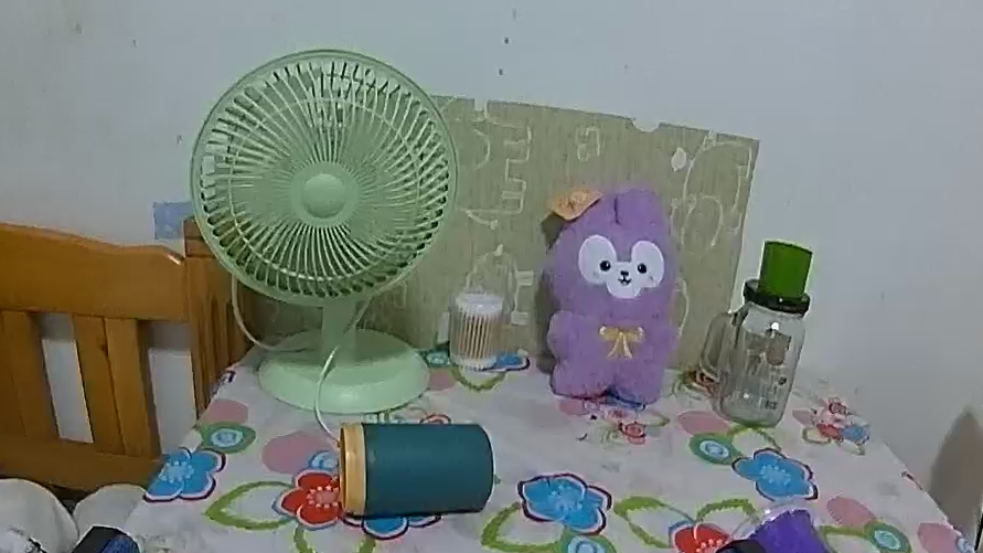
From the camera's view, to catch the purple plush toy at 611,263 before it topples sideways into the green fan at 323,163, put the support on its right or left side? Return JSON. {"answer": "left"}
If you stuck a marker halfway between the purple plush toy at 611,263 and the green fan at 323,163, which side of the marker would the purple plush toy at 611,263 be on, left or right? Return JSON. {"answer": "right"}
